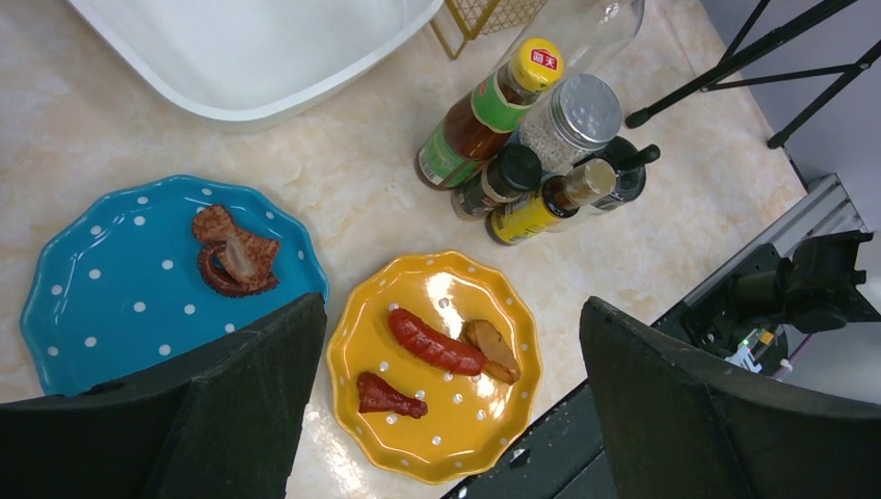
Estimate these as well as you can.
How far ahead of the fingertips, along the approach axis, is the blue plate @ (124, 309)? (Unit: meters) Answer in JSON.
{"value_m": 0.095}
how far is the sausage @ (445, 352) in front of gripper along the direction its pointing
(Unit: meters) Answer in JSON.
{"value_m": 0.096}
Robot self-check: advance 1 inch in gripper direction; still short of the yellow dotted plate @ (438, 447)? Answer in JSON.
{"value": true}
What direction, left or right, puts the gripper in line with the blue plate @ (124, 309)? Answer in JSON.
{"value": "left"}
